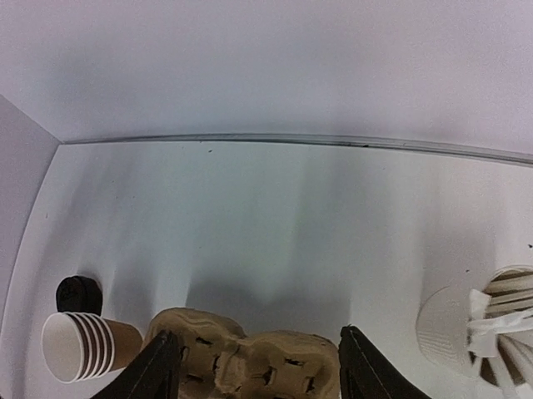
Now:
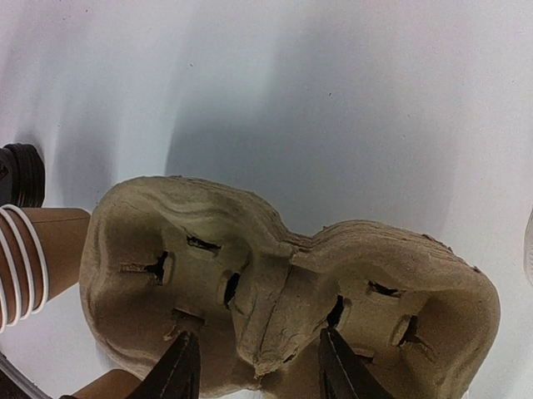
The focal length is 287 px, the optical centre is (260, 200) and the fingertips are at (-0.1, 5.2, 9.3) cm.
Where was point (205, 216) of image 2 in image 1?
[204, 324]
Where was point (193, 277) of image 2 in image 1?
[198, 358]
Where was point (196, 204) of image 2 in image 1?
[200, 319]
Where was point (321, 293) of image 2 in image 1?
[254, 359]
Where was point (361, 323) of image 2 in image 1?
[283, 381]
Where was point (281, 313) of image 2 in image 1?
[232, 364]
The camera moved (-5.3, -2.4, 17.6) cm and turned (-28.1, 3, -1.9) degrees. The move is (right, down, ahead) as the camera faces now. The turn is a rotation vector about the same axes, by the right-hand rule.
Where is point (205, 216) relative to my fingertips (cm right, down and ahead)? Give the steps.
Same point in image 1: (204, 324)
Lens distortion: too large to triangulate
Depth by eye ≈ 12.6 cm
Right of the camera = (x - centre x) * depth / focal length = (205 - 260) * 12.6 / 287 = -2.4 cm
Down from the camera = (y - centre y) * depth / focal length = (216 - 200) * 12.6 / 287 = 0.7 cm
From the fingertips = (right, down, depth) - fingertips = (-2.4, 0.7, 12.6) - (-0.1, 5.2, 9.3) = (-2.3, -4.5, 3.3) cm
Between the fingers? no
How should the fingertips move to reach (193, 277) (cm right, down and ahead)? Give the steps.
Same point in image 1: (198, 358)
Lens distortion: too large to triangulate
Depth by eye ≈ 16.3 cm
Right of the camera ≈ -4.0 cm
Down from the camera ≈ 4.6 cm
From the fingertips = (right, down, depth) - fingertips = (-4.0, 4.6, 16.3) - (-0.1, 5.2, 9.3) = (-3.9, -0.6, 7.0) cm
Between the fingers? no
